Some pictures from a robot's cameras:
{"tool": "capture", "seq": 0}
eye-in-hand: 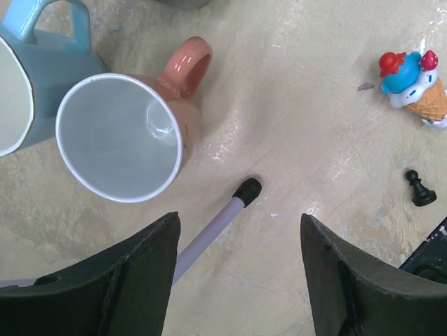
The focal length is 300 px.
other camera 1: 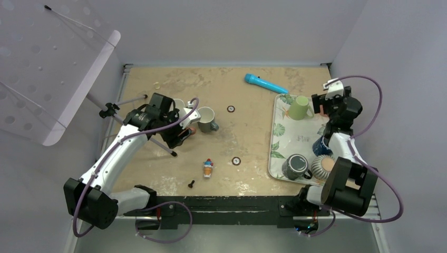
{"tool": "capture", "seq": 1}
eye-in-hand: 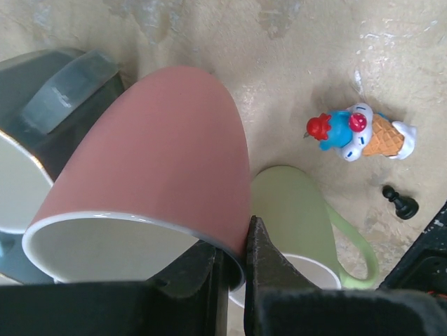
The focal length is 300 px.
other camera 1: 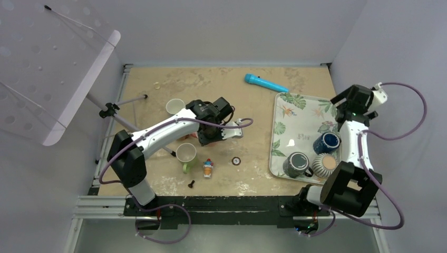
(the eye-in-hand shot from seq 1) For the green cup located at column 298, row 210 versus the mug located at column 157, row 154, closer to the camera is the mug.
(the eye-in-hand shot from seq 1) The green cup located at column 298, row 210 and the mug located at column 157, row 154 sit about 5.3 in from each other.
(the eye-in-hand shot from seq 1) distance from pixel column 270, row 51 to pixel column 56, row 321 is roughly 8.0 in
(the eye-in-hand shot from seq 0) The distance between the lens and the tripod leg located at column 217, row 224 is 10.1 in.
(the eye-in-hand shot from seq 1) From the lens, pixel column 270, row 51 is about 8.0 in away.
